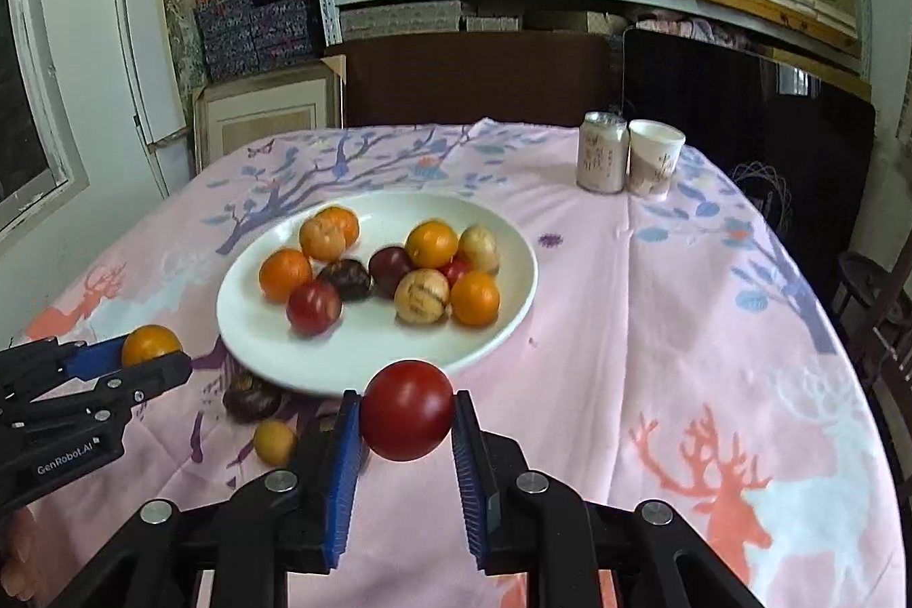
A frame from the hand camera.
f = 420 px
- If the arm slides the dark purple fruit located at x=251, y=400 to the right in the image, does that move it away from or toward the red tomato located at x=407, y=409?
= toward
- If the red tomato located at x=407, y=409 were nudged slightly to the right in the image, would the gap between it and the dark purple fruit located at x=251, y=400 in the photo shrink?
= no
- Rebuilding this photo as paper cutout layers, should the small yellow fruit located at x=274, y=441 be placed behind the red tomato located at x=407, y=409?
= yes
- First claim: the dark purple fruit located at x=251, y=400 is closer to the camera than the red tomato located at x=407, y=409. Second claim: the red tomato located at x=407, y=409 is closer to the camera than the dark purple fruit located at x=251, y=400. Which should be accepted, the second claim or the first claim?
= the second claim
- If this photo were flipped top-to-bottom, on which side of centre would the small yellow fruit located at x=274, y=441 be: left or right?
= left
